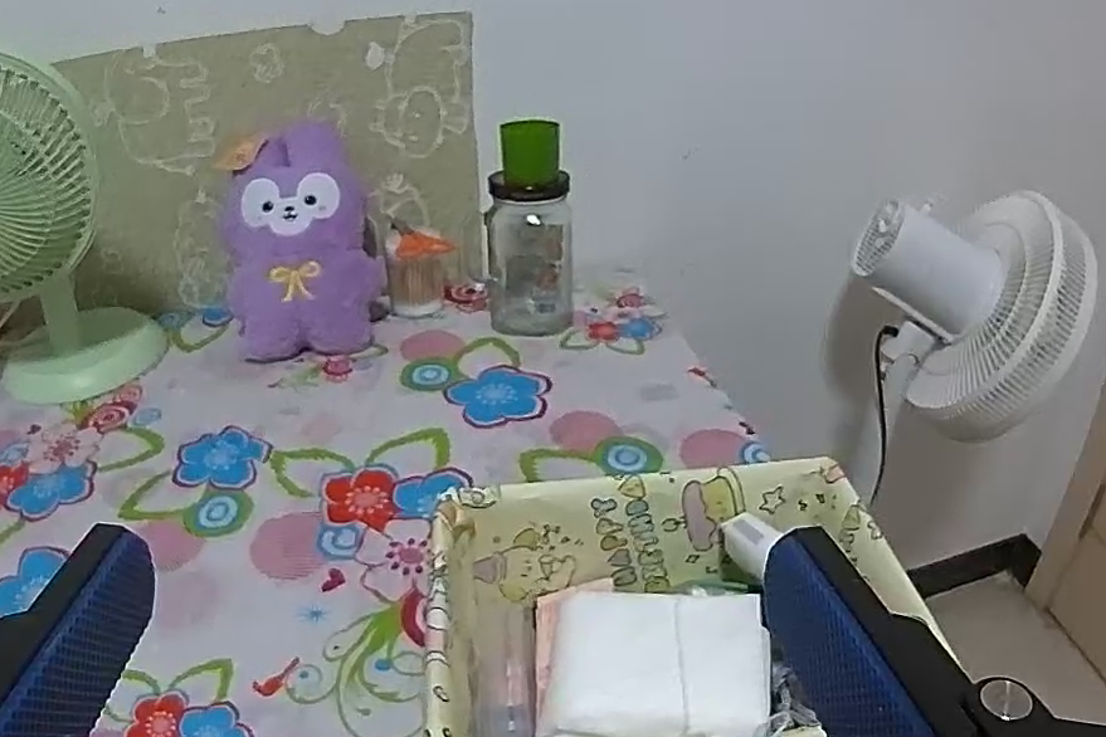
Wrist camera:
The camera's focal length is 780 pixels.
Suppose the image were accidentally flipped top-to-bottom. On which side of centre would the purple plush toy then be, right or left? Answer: left
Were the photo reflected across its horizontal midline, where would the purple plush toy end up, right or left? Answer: left
